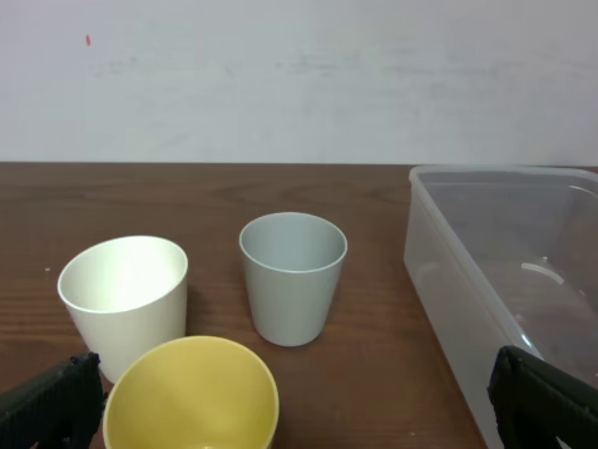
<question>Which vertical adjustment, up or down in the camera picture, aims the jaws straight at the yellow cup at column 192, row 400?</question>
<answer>Nudge it down.</answer>
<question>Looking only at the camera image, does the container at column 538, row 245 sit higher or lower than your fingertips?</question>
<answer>The container at column 538, row 245 is higher in the camera image.</answer>
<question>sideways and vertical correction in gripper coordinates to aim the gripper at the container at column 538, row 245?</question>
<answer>The sideways and vertical offset from the gripper's axis to the container at column 538, row 245 is 0.255 meters to the right and 0.127 meters down.</answer>
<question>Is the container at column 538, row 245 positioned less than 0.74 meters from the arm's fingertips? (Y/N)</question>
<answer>Y.</answer>
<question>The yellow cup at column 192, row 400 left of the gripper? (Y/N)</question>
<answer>Y.</answer>
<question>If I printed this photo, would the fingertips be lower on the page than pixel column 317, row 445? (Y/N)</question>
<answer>N.</answer>
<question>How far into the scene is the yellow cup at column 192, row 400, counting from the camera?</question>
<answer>I'd say 0.227 meters.</answer>
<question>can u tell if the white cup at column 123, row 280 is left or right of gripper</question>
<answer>Should be left.</answer>
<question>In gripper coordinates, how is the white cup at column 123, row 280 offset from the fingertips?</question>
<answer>The gripper should go 0.119 meters to the left, 0.091 meters down and 0.175 meters forward.</answer>
